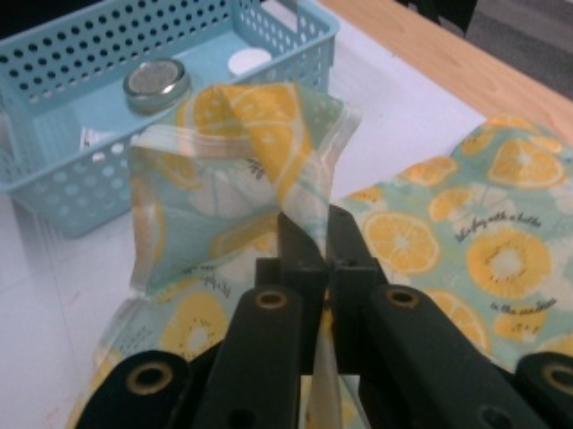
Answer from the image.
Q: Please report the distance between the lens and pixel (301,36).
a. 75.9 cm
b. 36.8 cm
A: b
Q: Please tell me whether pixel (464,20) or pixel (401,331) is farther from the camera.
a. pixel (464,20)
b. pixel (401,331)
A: a
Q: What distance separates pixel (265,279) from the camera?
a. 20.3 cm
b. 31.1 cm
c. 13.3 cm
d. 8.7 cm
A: d
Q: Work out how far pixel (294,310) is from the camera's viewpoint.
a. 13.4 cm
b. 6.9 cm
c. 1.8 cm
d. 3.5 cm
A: b
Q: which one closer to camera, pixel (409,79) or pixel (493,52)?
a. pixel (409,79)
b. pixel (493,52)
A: a
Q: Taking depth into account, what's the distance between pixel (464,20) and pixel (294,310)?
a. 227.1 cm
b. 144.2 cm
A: b
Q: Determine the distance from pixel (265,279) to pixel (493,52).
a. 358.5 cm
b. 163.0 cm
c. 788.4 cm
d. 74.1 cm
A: b
